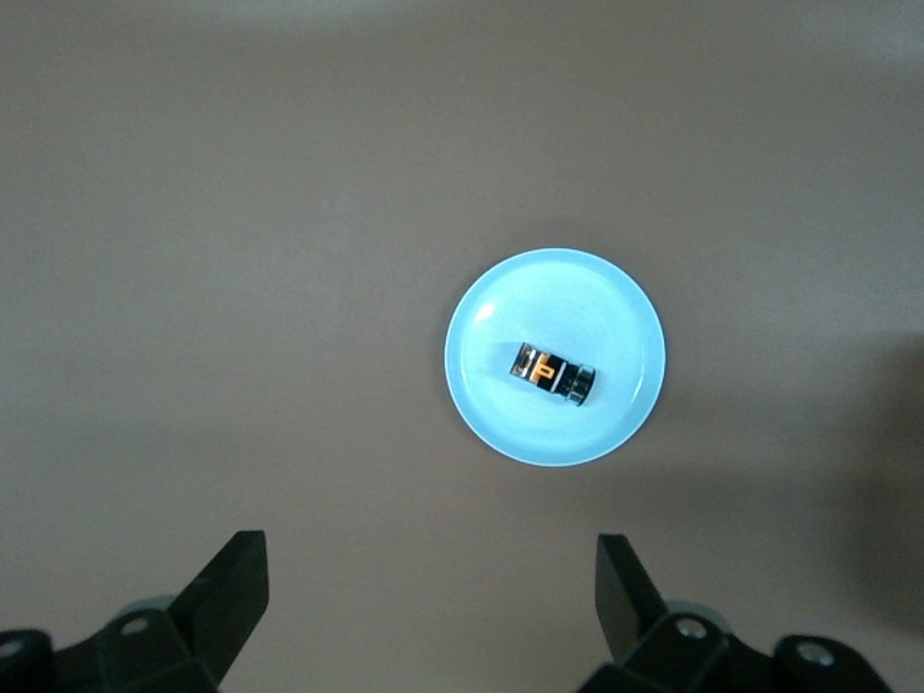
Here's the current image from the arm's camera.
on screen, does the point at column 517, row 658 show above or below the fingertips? below
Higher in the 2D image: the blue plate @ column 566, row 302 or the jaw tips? the blue plate @ column 566, row 302
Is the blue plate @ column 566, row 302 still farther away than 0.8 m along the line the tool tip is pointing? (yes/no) no
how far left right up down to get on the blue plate right by 0.096 m / up by 0.077 m
